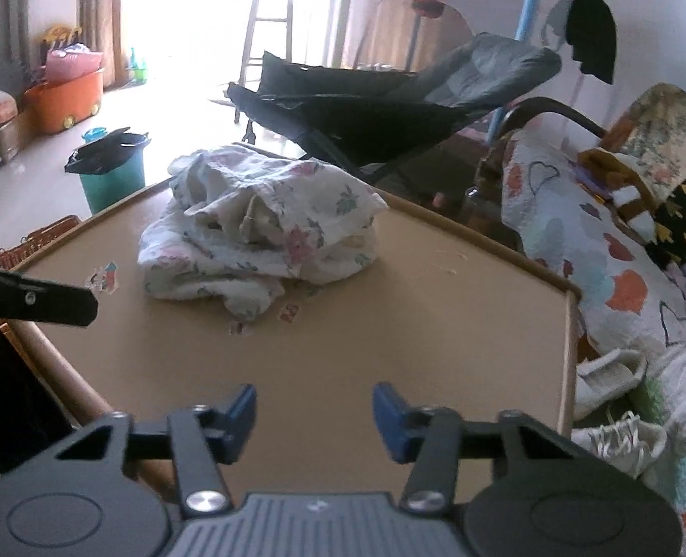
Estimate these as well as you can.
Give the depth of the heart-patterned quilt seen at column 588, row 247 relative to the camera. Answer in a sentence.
The depth of the heart-patterned quilt seen at column 588, row 247 is 706 mm.
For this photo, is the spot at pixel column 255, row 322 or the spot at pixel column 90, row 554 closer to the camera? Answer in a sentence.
Weighing the spot at pixel column 255, row 322 against the spot at pixel column 90, row 554 for camera distance, the nearer is the spot at pixel column 90, row 554.
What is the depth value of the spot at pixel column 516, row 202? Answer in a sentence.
From where the picture was taken, the spot at pixel column 516, row 202 is about 1047 mm away.
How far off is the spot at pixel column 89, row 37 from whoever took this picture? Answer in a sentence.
From where the picture was taken, the spot at pixel column 89, row 37 is about 1982 mm away.
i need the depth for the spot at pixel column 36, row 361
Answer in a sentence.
From where the picture was taken, the spot at pixel column 36, row 361 is about 202 mm away.
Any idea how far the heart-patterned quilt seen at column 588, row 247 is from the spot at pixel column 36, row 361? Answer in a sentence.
The distance separating the heart-patterned quilt seen at column 588, row 247 and the spot at pixel column 36, row 361 is roughly 933 mm.
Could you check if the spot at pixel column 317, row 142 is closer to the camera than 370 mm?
No
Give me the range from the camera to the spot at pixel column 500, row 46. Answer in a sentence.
In this image, the depth of the spot at pixel column 500, row 46 is roughly 896 mm.
